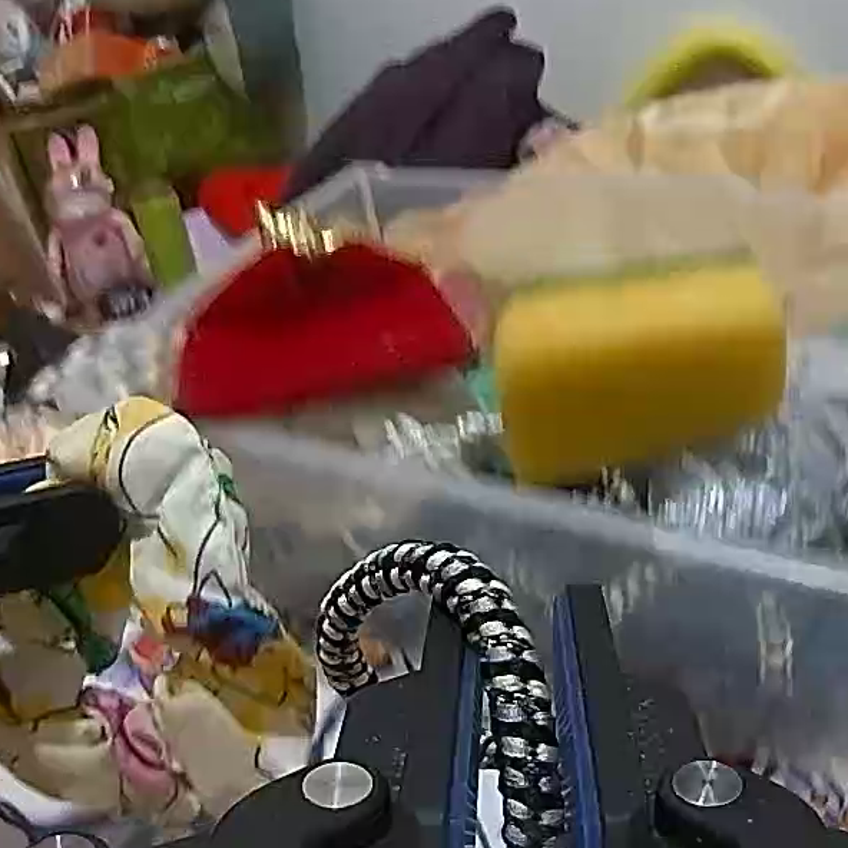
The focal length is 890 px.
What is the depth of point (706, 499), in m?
0.182
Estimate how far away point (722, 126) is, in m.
0.802
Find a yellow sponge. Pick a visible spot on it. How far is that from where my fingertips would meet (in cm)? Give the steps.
Where the fingertips would meet: pixel (510, 645), depth ≈ 12.9 cm
Yellow sponge: pixel (636, 368), depth ≈ 18.4 cm
Ahead = object depth − fingertip depth = 18.4 − 12.9 = 5.5 cm
Right of the fingertips ≈ 2.7 cm
Down from the fingertips ≈ -4.3 cm
Distance = √(ahead² + right² + down²) = √(5.5² + 2.7² + (-4.3)²) = 7.5 cm
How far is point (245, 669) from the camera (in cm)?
14.7
